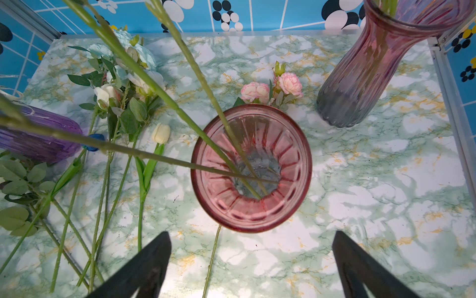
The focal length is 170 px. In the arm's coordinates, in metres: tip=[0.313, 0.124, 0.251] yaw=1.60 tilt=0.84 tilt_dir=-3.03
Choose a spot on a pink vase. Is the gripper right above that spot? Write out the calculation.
Pink vase: at (231, 210)
Going straight down, the gripper lands at: (251, 235)
Error right in the picture ≈ -0.016 m
Error up in the picture ≈ 0.015 m
Picture right, in the arm's axes = (cos(yaw), sin(yaw)) = (cos(1.60), sin(1.60)) = (-0.029, 1.000)
Picture up, in the arm's axes = (-sin(yaw), cos(yaw)) = (-1.000, -0.029)
Move = error right * picture right + error up * picture up = -0.016 * (-0.029, 1.000) + 0.015 * (-1.000, -0.029) = (-0.015, -0.016) m
Goal = tip + move = (0.313, 0.124) + (-0.015, -0.016) = (0.298, 0.108) m
Length of the move = sqrt((-0.015)^2 + (-0.016)^2) = 0.022 m
Lined up (within 0.02 m)? 0.022 >= 0.02, so no
